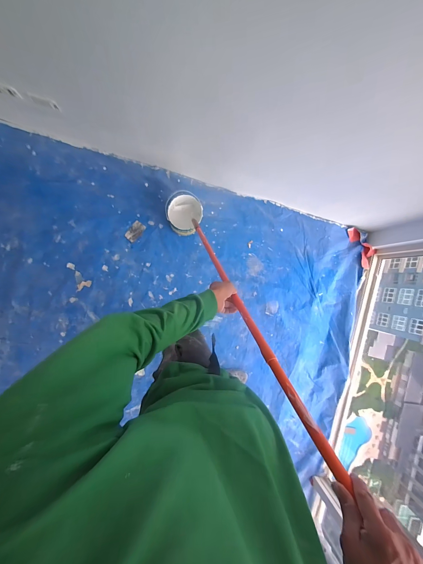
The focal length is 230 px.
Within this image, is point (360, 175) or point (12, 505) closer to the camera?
point (12, 505)

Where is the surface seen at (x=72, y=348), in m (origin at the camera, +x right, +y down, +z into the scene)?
(-0.141, 0.068, 0.237)

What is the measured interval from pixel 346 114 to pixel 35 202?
5.447 ft

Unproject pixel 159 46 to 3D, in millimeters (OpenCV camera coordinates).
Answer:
(-273, -1245, 1258)

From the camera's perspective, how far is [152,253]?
131.6 centimetres

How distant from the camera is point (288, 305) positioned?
4.614 feet

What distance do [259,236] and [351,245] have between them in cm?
57.4

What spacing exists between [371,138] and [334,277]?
0.74 m

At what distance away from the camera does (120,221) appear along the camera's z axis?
4.233 ft

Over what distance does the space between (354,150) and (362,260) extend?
62.0 cm

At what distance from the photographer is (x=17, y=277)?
1.21 metres

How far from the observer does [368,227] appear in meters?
1.43

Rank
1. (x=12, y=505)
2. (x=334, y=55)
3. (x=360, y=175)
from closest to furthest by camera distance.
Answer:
(x=12, y=505), (x=334, y=55), (x=360, y=175)

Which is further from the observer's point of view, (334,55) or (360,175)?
(360,175)

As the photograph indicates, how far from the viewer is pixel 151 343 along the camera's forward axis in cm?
40.9

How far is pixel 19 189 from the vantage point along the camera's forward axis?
1.21m

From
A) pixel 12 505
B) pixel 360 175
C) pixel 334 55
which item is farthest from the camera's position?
pixel 360 175

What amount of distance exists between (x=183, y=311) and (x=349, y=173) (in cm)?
138.4

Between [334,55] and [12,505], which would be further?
[334,55]

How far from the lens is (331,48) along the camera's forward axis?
108.8 cm

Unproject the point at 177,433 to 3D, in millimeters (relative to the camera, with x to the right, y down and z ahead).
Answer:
(-39, 174, 266)

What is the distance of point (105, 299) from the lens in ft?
4.21

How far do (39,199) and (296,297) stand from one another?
150.5cm
